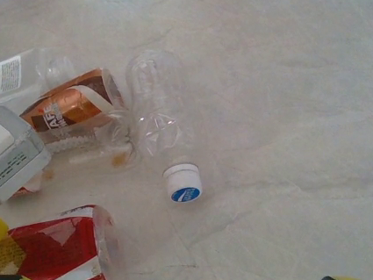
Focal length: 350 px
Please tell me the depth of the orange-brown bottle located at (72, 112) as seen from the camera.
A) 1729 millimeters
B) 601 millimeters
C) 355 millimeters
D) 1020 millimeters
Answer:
C
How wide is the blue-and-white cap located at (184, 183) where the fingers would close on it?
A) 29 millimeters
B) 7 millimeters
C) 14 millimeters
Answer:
A
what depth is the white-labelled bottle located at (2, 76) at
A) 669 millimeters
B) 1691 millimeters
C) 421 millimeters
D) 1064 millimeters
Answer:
C
